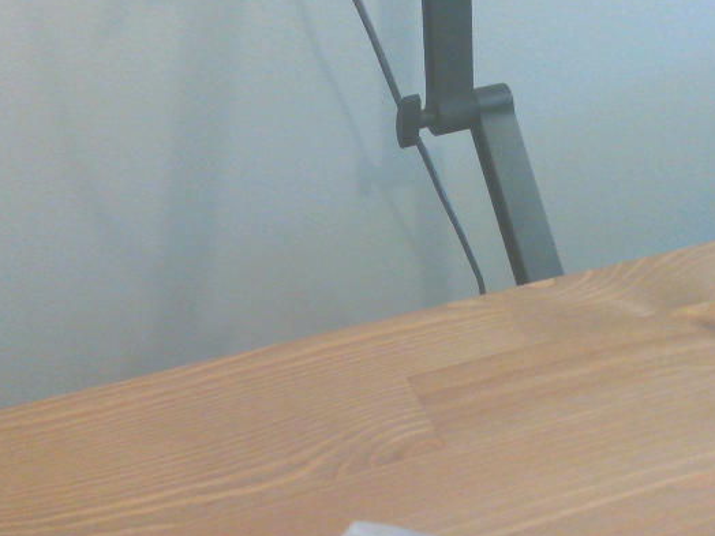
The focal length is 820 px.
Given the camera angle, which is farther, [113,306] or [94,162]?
[113,306]

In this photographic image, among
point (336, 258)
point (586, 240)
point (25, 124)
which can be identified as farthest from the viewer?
point (586, 240)

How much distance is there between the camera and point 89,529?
0.330 metres

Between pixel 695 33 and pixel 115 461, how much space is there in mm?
654

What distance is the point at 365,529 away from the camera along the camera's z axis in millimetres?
332

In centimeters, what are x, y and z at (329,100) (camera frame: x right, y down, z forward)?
(-2.3, -13.9, 68.1)

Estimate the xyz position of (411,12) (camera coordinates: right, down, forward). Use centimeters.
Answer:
(4.3, -20.3, 66.0)

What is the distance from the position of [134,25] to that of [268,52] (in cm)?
10.2

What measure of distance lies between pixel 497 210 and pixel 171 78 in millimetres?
267

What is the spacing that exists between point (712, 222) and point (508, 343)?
2.062 feet

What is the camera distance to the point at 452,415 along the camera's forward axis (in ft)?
1.238

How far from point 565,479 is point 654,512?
0.118 ft

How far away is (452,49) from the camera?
50.6 centimetres

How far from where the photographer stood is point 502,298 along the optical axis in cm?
44.1

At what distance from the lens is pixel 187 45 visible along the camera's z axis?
24.05 inches

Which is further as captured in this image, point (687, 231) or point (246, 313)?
point (687, 231)

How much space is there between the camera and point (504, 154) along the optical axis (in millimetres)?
533

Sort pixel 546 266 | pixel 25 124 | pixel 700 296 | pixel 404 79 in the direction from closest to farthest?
pixel 700 296 → pixel 546 266 → pixel 25 124 → pixel 404 79

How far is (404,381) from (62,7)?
0.366 meters

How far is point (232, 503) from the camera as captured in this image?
34.0 centimetres

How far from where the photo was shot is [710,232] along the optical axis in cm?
95.5

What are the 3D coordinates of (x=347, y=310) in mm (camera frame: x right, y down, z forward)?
(-10, 43, 834)

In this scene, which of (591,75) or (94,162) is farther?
(591,75)
